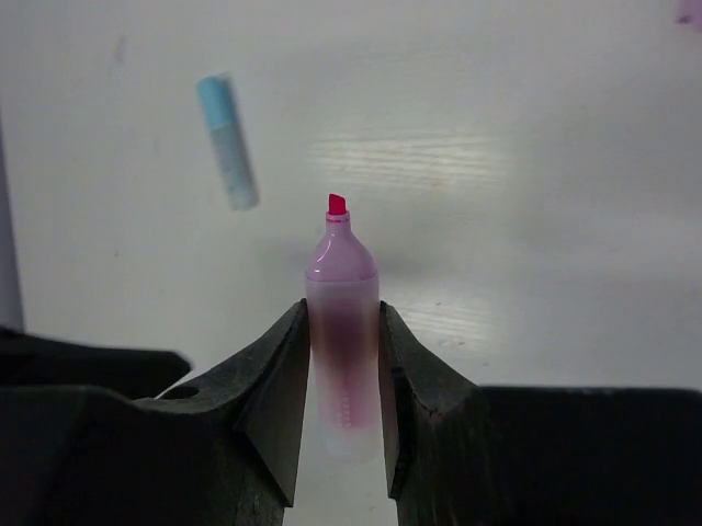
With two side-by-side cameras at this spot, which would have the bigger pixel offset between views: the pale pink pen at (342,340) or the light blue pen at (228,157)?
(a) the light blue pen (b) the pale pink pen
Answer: (b)
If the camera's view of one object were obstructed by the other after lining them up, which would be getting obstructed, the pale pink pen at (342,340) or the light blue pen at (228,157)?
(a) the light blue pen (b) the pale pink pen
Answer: (a)
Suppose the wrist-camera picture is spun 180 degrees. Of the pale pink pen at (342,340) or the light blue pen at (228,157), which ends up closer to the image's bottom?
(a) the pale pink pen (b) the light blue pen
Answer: (b)
